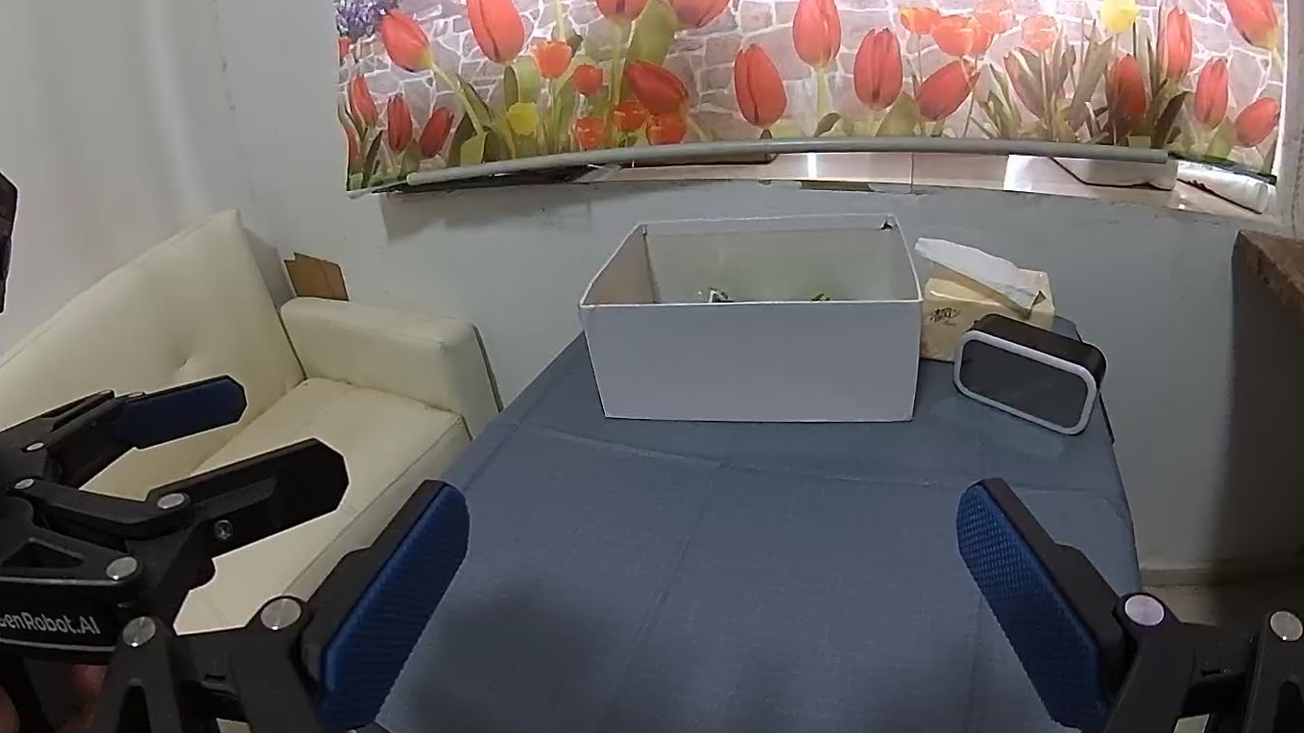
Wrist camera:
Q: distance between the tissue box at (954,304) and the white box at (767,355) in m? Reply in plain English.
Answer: The distance of the tissue box at (954,304) from the white box at (767,355) is about 0.20 m.
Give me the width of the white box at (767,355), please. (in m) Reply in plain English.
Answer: Edge to edge, the white box at (767,355) spans 0.28 m.
